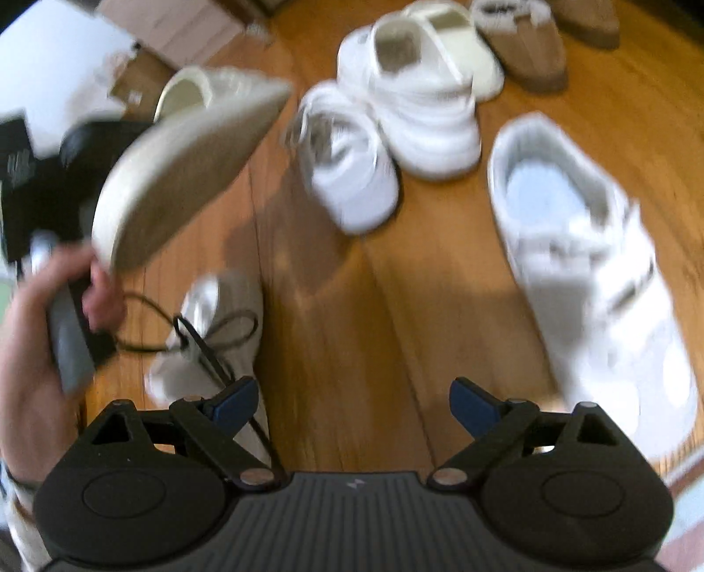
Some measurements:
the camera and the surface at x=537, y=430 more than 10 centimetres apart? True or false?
False

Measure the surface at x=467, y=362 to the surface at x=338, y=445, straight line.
~13.9 centimetres

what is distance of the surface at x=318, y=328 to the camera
~33.2 centimetres

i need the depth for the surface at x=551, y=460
~5.5 centimetres

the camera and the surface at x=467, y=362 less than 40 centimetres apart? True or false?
True

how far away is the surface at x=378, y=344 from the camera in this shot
~29.3 centimetres

